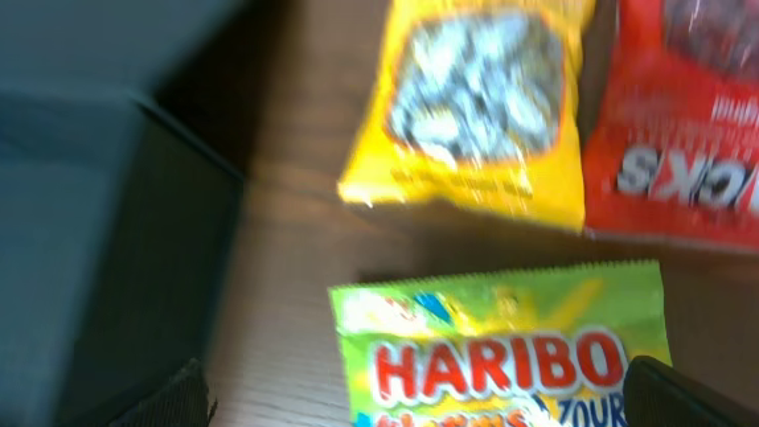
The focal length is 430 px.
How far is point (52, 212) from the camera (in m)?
0.235
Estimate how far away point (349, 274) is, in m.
0.211
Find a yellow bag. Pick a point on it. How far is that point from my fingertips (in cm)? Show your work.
Where the fingertips would meet: at (407, 393), depth ~ 9.5 cm
Yellow bag: at (470, 140), depth ~ 19.2 cm
Ahead = object depth - fingertip depth = 19.2 - 9.5 = 9.7 cm
Right of the fingertips ~ 2.8 cm
Down from the fingertips ~ -7.7 cm
Straight-line distance = sqrt(ahead**2 + right**2 + down**2) = sqrt(9.7**2 + 2.8**2 + (-7.7)**2) = 12.7 cm
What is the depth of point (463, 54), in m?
0.200
